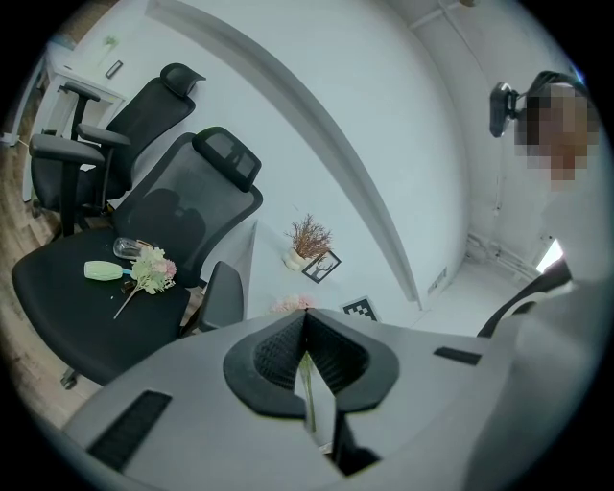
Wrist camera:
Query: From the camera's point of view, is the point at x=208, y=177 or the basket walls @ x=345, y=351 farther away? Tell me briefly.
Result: I can't spot any basket walls.
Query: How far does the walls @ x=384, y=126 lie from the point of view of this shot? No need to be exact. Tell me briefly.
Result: Its depth is about 73 cm.
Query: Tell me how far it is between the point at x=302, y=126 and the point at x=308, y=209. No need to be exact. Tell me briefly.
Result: Straight line: 54 cm.
